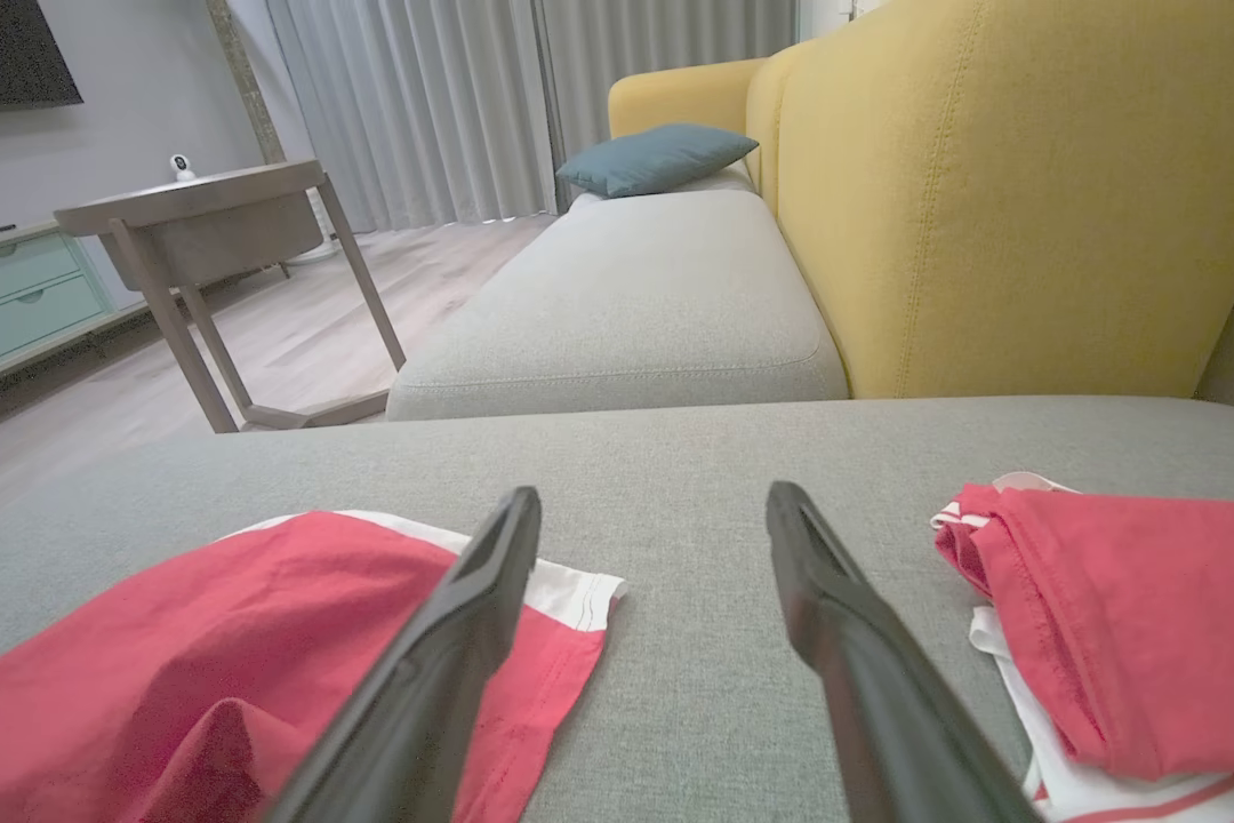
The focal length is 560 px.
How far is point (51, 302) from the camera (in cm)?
182.0
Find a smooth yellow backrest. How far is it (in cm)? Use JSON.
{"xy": [1033, 158], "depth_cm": 42.9}
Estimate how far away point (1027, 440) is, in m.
0.37
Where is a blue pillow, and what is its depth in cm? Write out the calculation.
Position in the image: (641, 164)
Endpoints: (574, 183), (741, 136)
Apparent size = √((741 - 574)² + (183 - 136)²) = 173 px
Real size ≈ 52.0 cm
Distance from the camera = focal length · real size / apparent size = 560 · 52.0 / 173 = 168.3 cm
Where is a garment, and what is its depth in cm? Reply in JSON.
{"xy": [149, 716], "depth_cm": 16.5}
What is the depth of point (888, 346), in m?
0.57
